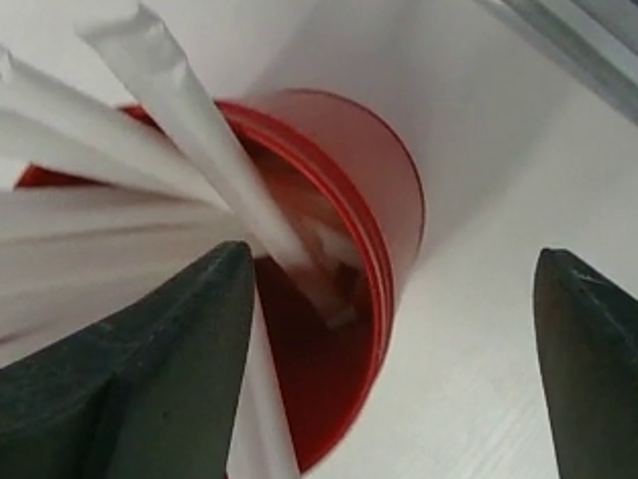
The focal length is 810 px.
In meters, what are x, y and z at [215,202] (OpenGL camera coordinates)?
(-0.029, 0.011, -0.230)

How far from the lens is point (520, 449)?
357mm

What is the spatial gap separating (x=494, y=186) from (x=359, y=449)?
0.133 metres

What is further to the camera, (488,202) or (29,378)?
(488,202)

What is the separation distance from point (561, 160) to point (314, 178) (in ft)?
0.559

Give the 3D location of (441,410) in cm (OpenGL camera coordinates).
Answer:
(5.5, -7.5, -36.0)

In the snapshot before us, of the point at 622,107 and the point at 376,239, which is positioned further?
the point at 622,107

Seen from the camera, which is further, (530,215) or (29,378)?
(530,215)

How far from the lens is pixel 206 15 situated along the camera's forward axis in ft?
1.132

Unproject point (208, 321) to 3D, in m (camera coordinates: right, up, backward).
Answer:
(-0.016, -0.012, -0.120)

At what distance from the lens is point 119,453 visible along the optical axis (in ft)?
0.280

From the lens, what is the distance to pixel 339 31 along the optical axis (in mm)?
336

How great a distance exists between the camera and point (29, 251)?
0.661ft

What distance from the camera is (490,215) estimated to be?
1.113 feet

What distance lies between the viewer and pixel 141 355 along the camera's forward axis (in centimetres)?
9.6

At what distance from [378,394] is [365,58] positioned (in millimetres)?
148

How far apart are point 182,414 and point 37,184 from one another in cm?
11.7

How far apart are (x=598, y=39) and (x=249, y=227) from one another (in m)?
0.183

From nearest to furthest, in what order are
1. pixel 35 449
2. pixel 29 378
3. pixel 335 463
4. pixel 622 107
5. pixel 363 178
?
pixel 35 449, pixel 29 378, pixel 363 178, pixel 622 107, pixel 335 463

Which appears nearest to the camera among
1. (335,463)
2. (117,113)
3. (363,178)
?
(117,113)

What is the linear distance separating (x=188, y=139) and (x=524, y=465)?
24.5cm

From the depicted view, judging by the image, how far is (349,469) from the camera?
0.373 meters

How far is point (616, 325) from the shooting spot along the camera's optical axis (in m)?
0.101
